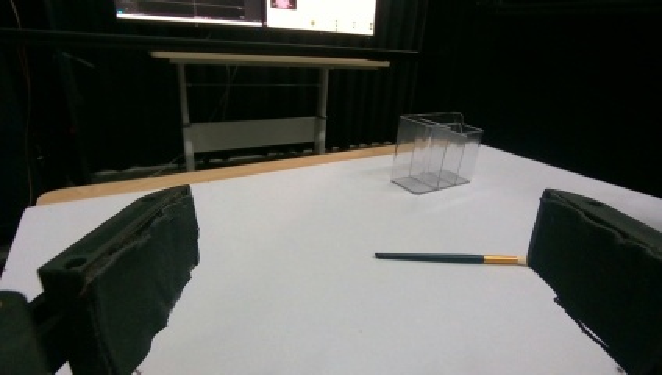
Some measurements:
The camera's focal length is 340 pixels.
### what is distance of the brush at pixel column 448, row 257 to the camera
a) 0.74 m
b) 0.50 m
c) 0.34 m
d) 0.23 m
c)

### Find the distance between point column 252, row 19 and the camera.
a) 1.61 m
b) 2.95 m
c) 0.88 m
a)

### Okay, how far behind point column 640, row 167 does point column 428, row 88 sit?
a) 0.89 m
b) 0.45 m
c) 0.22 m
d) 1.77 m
a)

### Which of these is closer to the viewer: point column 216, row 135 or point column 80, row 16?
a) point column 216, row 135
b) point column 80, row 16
b)

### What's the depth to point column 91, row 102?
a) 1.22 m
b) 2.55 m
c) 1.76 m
c)

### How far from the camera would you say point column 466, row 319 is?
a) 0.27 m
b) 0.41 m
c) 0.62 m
a)

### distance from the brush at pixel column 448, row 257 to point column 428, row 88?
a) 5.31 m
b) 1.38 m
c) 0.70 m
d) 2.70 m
b)

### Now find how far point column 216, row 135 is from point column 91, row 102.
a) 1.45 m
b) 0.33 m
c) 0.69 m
c)

